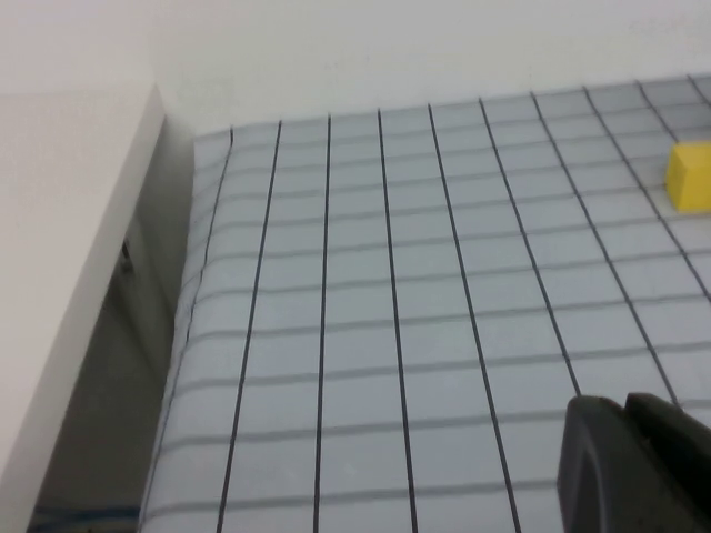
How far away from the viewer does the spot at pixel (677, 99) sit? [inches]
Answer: 26.5
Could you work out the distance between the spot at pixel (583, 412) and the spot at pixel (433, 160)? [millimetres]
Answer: 546
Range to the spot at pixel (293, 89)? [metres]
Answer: 0.715
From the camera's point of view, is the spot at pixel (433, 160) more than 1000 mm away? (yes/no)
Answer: no
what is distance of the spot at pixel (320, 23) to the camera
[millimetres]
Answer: 673
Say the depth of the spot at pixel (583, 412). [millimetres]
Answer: 107
